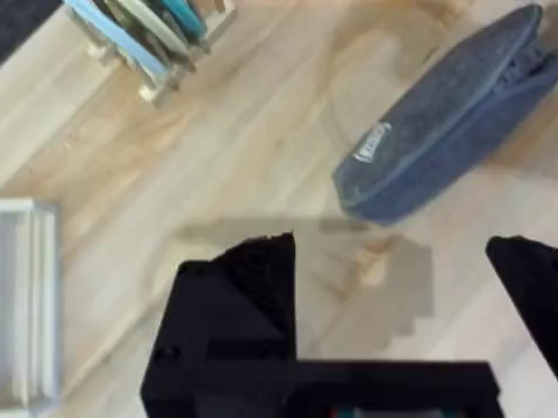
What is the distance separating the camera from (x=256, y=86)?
0.418 meters

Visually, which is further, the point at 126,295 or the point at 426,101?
the point at 126,295

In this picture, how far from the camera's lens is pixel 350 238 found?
1.303ft

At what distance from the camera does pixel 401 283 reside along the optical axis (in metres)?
0.391

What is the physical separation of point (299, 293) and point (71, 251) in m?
0.215

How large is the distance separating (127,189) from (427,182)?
272 millimetres

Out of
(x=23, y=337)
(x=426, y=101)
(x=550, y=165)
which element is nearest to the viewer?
(x=426, y=101)

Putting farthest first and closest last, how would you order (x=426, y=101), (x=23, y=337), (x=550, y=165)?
(x=550, y=165)
(x=23, y=337)
(x=426, y=101)

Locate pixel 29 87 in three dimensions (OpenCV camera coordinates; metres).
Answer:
(-0.242, -0.118, 0.423)

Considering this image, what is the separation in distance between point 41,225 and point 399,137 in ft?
1.056

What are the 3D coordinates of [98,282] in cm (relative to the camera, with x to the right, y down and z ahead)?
(-16.7, 6.8, 39.8)

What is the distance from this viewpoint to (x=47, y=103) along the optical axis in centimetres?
42.1

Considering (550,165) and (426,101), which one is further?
(550,165)

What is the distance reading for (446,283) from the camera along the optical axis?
1.279 ft

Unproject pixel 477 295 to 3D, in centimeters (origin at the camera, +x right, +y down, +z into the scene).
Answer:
(18.5, 8.1, 38.8)

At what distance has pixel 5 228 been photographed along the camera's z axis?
37.3 centimetres

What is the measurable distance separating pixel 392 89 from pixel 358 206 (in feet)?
0.456

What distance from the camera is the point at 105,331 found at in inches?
15.44

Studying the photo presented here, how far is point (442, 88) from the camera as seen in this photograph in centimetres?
34.2

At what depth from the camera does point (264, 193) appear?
40.4cm

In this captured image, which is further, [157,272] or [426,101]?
[157,272]

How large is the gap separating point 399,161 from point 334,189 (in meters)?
0.094

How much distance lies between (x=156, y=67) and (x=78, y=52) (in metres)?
0.126
